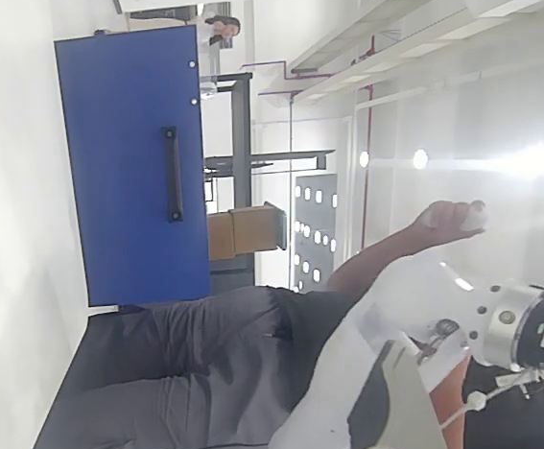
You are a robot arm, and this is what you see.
Is the point at (204,312) less than 200 centimetres out from the lens? Reply YES or NO.
YES
What's the distance from my viewpoint to the point at (330,3)?
741.4 centimetres
Say whether the point at (340,37) sits closer to the lens than the point at (96,204) does. Reply YES or NO.
NO
What's the distance from my viewpoint to the point at (253,416)?
87.1 centimetres
Compute the depth of the point at (381,143) in camera coordinates.
765.4 centimetres
How far is the point at (65,243) from me, looking through this camera?
53.8 centimetres
Can you estimate how far the point at (330,3) is from the point at (340,37)?
47.3 centimetres
I'd like to know the distance between the point at (96,204) and the point at (204,312).
47.6 centimetres
